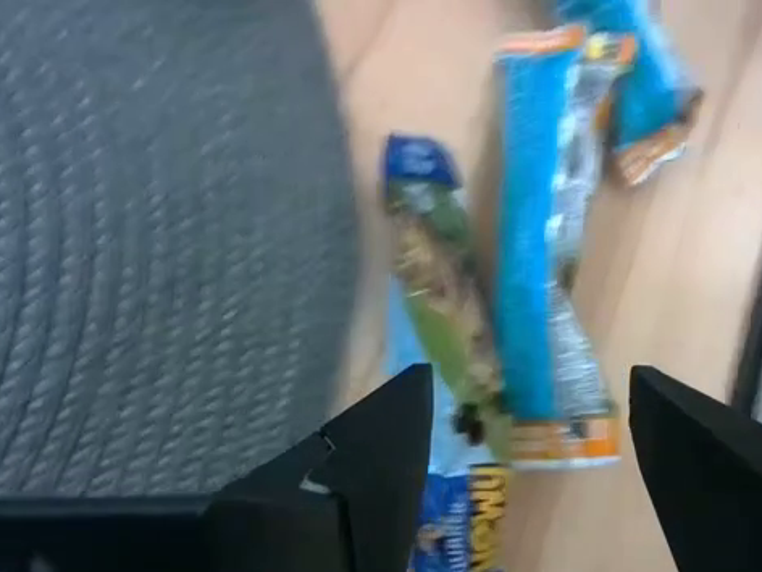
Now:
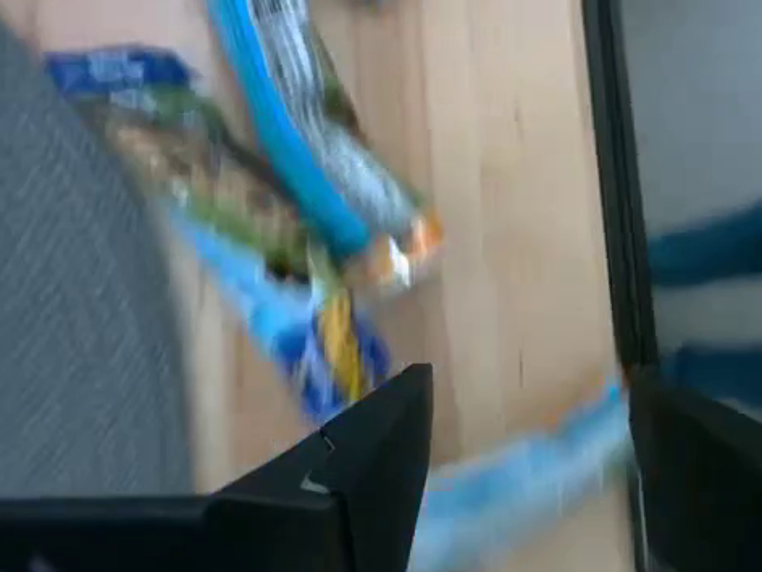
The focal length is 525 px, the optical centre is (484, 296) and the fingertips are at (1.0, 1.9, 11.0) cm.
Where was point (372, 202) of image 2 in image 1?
[570, 392]
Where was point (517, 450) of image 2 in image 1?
out of view
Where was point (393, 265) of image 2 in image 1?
[560, 453]
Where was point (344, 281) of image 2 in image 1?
[510, 452]
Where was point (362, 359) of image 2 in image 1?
[499, 550]
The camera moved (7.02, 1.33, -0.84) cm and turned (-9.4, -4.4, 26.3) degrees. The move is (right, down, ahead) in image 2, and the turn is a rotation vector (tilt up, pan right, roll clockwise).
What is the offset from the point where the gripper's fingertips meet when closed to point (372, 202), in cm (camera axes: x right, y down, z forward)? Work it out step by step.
Same point in image 1: (570, 392)
Lens distortion: small
Corrected for the turn = (570, 392) rotated by (9.4, 4.4, -26.3) degrees = (624, 251)
Disparity in x = 624 - 372 = 252 px
Pixels from centre = 624 - 484 = 140 px
Depth = (focal length * move right - pixels from centre * move ahead) / disparity = (525 * 7.02 - 140 * (-0.84)) / 252 = (3685.5 - (-117.6)) / 252 = 3803.1 / 252 = 15.1 cm
Right of the camera = (x - centre x) * depth / focal length = (372 - 484) * 15.1 / 525 = -3.2 cm
Down from the camera = (y - centre y) * depth / focal length = (202 - 296) * 15.1 / 525 = -2.7 cm
Offset = (right, down, depth) - fingertips = (-3.2, -2.7, 15.1) - (1.0, 1.9, 11.0) = (-4.2, -4.6, 4.1) cm
If I closed now, would that point be between the fingertips? no
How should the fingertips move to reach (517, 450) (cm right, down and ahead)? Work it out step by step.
Same point in image 1: out of view, so can't triangulate
Estimated depth ~ 15.6 cm
Right of the camera = (x - centre x) * depth / focal length = (517 - 484) * 15.6 / 525 = 1.0 cm
Down from the camera = (y - centre y) * depth / focal length = (450 - 296) * 15.6 / 525 = 4.6 cm
Offset = (right, down, depth) - fingertips = (1.0, 4.6, 15.6) - (1.0, 1.9, 11.0) = (0.0, 2.7, 4.6) cm
If I closed now, would that point be between the fingertips? no
